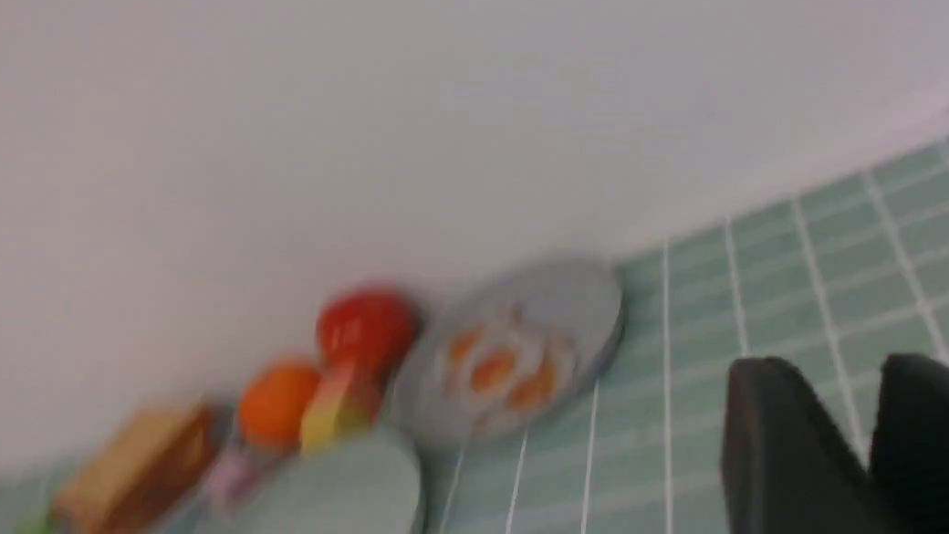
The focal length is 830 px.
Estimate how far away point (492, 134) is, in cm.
59.1
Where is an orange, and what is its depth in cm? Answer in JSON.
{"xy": [278, 395], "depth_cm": 63.3}
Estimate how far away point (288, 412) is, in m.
0.628
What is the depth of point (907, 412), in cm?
9.8
